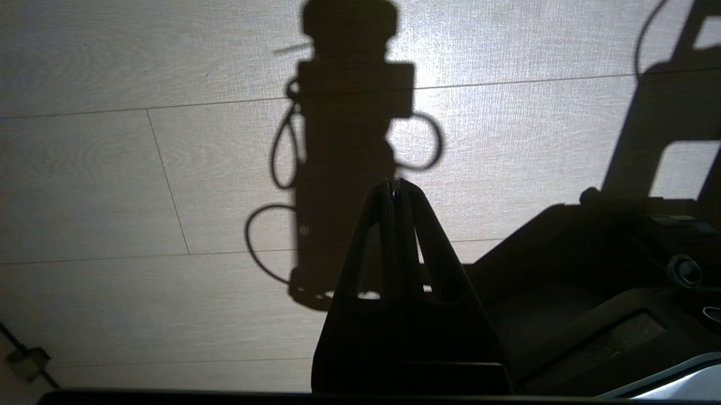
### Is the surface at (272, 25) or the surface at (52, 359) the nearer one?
the surface at (272, 25)

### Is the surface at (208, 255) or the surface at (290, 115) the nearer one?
the surface at (290, 115)

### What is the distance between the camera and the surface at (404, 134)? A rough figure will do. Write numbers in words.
forty-three centimetres

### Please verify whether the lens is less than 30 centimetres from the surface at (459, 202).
no

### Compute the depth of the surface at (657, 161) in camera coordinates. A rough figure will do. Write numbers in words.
forty-four centimetres

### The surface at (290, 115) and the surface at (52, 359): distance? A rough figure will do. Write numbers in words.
fifty-eight centimetres

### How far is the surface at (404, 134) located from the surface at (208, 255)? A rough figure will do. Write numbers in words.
thirty-one centimetres

